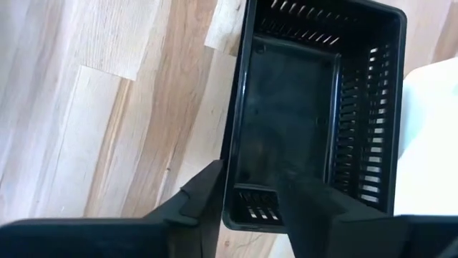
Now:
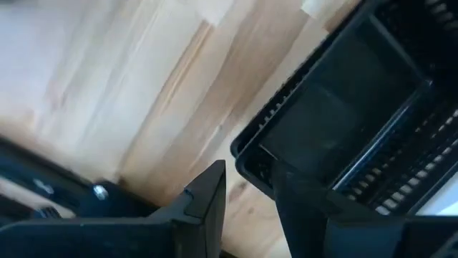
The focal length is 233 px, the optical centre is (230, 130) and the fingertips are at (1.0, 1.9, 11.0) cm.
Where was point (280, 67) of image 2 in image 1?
[205, 97]
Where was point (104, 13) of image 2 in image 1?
[26, 96]
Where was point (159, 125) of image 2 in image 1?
[108, 185]
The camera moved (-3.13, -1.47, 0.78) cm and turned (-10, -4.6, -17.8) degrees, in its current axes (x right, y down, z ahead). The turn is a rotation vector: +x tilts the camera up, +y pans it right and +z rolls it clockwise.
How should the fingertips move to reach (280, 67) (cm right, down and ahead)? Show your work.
Match in image 1: (205, 97)
Lens distortion: small
Corrected for the turn = (205, 97) rotated by (10, 4.6, 17.8) degrees = (241, 51)
Disparity in x = 241 - 280 = -39 px
Pixels from centre = 241 - 230 = 11 px
Depth = (focal length * move right - pixels from centre * move ahead) / disparity = (233 * (-3.13) - 11 * 0.78) / (-39) = (-729.29 - 8.58) / (-39) = -737.87 / (-39) = 18.9 cm
Right of the camera = (x - centre x) * depth / focal length = (280 - 230) * 18.9 / 233 = 4.1 cm
Down from the camera = (y - centre y) * depth / focal length = (67 - 130) * 18.9 / 233 = -5.1 cm
Offset = (right, down, depth) - fingertips = (4.1, -5.1, 18.9) - (1.0, 1.9, 11.0) = (3.1, -7.0, 7.9) cm
Would closing now pinch that exact spot? no
